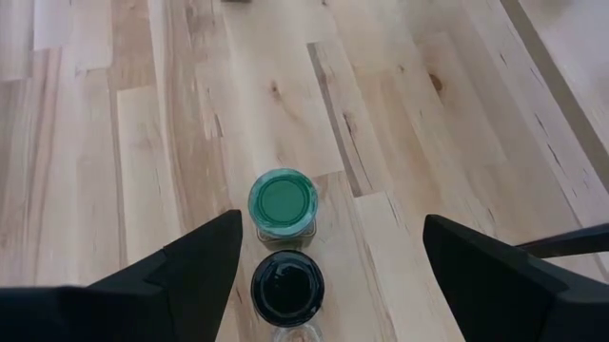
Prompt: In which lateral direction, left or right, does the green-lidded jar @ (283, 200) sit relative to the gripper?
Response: left

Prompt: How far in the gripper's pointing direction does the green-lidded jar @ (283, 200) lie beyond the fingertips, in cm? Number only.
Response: 8.4

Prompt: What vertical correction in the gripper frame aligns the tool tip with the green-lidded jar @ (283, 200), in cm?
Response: down: 3.1

